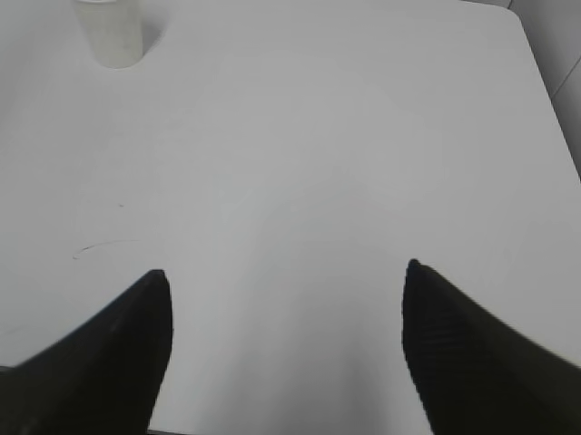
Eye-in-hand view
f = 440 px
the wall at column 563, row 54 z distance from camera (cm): 57
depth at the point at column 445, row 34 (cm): 58
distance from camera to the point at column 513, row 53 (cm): 57
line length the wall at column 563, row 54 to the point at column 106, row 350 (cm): 65
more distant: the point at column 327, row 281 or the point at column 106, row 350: point at column 327, row 281
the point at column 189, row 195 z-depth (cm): 40
